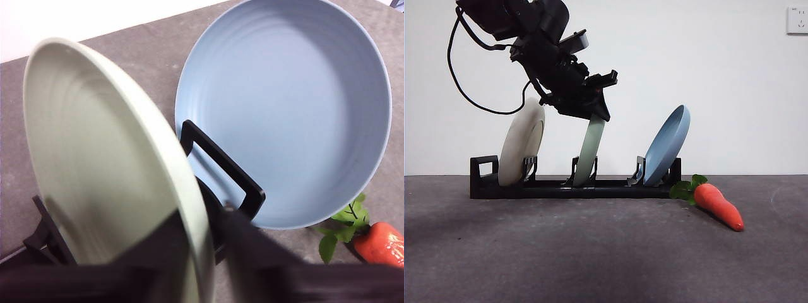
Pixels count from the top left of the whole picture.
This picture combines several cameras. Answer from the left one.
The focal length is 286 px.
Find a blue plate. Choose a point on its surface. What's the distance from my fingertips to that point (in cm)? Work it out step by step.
Where the fingertips would meet: pixel (206, 209), depth ≈ 13.3 cm
Blue plate: pixel (290, 113), depth ≈ 26.3 cm
Ahead = object depth − fingertip depth = 26.3 − 13.3 = 13.0 cm
Right of the fingertips ≈ 7.7 cm
Down from the fingertips ≈ -6.2 cm
Straight-line distance = √(ahead² + right² + down²) = √(13.0² + 7.7² + (-6.2)²) = 16.3 cm
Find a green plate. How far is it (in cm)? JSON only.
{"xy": [101, 171], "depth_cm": 18.3}
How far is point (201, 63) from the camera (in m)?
0.302
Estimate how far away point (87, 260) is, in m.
0.212
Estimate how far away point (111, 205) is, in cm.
18.4
